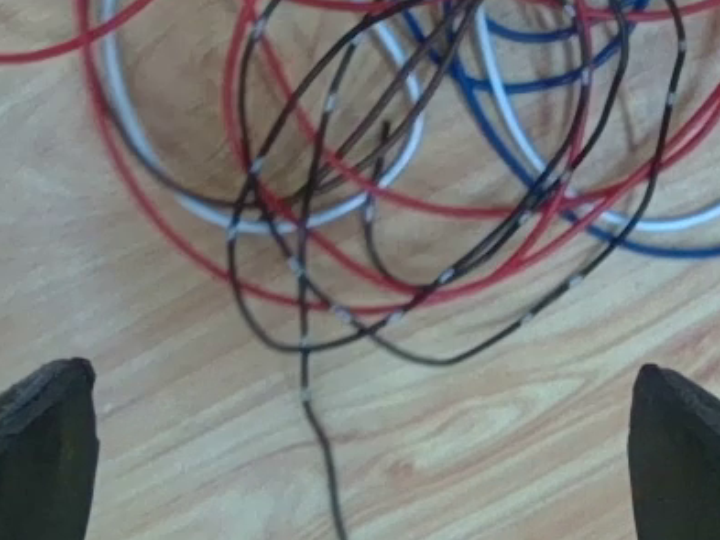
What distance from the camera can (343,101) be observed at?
0.773ft

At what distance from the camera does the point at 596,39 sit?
0.776 ft

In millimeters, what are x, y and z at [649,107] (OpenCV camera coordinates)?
(59, -33, 241)

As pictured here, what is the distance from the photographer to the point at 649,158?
0.778ft

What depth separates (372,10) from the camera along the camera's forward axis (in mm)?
231

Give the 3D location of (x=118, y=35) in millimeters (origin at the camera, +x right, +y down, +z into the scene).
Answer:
(-47, -45, 228)

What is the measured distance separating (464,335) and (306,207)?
44mm

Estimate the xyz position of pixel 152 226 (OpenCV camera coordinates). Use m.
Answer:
(-0.041, -0.009, 0.239)

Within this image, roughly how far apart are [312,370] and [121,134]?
2.45 inches

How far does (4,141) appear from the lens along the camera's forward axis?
0.232 metres

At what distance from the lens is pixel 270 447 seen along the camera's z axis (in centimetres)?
25.3

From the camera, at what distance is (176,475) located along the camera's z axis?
0.253 m

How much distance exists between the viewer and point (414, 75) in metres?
0.236

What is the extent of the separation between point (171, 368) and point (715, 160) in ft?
0.395

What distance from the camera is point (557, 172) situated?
0.242 meters

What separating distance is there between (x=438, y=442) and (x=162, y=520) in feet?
0.202

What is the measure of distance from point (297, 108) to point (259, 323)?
0.149ft
